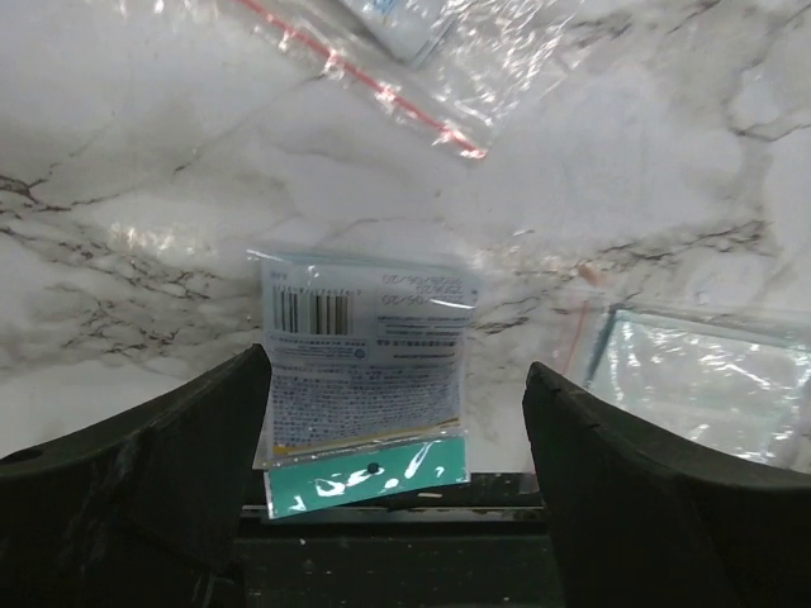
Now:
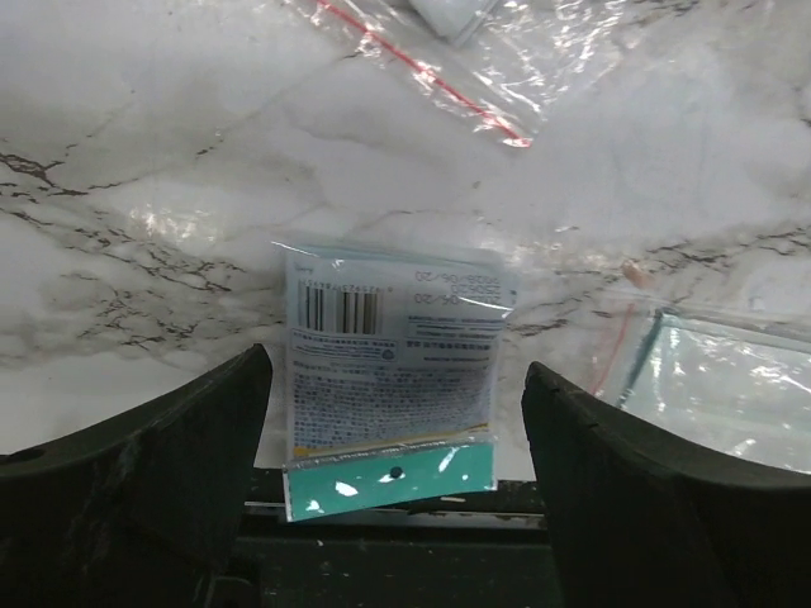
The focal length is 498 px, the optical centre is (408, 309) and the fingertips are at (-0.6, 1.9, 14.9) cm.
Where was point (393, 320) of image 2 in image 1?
[363, 321]
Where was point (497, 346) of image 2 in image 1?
[462, 343]
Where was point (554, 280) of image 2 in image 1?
[514, 280]
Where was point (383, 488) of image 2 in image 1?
[361, 484]
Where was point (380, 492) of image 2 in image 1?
[358, 488]
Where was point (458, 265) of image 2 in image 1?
[422, 268]
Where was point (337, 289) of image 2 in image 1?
[310, 293]
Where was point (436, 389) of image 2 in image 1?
[406, 385]
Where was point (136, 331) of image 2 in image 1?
[118, 339]
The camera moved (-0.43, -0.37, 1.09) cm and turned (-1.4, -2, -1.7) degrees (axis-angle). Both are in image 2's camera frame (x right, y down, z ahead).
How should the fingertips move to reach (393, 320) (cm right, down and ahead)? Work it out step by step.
Match in image 1: (363, 321)
Lens distortion: small
Without the rotation = (363, 321) rotated by (1.4, 2, 1.7) degrees = (380, 308)
Disparity in x = 380 - 393 = -13 px
Pixels from centre = 380 - 408 = -28 px
Depth = (focal length * move right - pixels from centre * move ahead) / disparity = (498 * (-0.43) - (-28) * 1.09) / (-13) = (-214.14 - (-30.52)) / (-13) = -183.62 / (-13) = 14.1 cm
Right of the camera = (x - centre x) * depth / focal length = (393 - 408) * 14.1 / 498 = -0.4 cm
Down from the camera = (y - centre y) * depth / focal length = (320 - 309) * 14.1 / 498 = 0.3 cm
Offset = (right, down, depth) - fingertips = (-0.4, 0.3, 14.1) - (-0.6, 1.9, 14.9) = (0.2, -1.6, -0.8) cm
If I closed now, would that point be between the fingertips? maybe
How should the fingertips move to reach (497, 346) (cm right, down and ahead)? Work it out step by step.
Match in image 1: (462, 343)
Lens distortion: small
Without the rotation = (462, 343) rotated by (1.4, 2, 1.7) degrees = (479, 333)
Disparity in x = 479 - 497 = -18 px
Pixels from centre = 479 - 408 = 71 px
Depth = (focal length * move right - pixels from centre * move ahead) / disparity = (498 * (-0.43) - 71 * 1.09) / (-18) = (-214.14 - 77.39) / (-18) = -291.53 / (-18) = 16.2 cm
Right of the camera = (x - centre x) * depth / focal length = (497 - 408) * 16.2 / 498 = 2.9 cm
Down from the camera = (y - centre y) * depth / focal length = (346 - 309) * 16.2 / 498 = 1.2 cm
Offset = (right, down, depth) - fingertips = (2.9, 1.2, 16.2) - (-0.6, 1.9, 14.9) = (3.5, -0.7, 1.3) cm
If I closed now, would that point be between the fingertips? maybe
